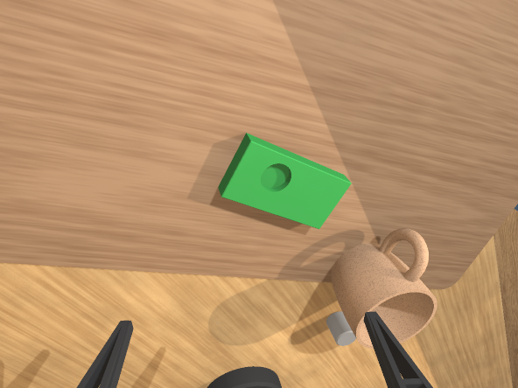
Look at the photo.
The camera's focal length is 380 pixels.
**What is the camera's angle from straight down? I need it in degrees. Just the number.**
35

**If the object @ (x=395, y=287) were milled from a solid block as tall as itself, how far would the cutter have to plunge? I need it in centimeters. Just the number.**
6.2

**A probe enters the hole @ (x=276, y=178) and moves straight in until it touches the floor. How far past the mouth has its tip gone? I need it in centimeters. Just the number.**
0.6

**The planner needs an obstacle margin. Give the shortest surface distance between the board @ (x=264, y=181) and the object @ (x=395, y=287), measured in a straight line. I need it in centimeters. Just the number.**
5.1

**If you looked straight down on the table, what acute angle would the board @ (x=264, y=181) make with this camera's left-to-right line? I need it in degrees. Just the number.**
29

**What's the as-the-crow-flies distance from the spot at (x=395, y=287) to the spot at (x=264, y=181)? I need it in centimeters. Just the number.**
13.0

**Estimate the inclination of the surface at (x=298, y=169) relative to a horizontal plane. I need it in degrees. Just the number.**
0

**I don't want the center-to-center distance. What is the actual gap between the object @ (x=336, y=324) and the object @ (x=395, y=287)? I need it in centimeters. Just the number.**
2.8

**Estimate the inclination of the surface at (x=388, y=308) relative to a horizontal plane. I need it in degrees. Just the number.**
86

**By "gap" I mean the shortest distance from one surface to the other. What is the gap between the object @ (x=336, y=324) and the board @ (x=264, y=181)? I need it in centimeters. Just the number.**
13.1

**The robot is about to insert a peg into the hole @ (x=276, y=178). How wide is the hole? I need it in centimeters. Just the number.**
2.2

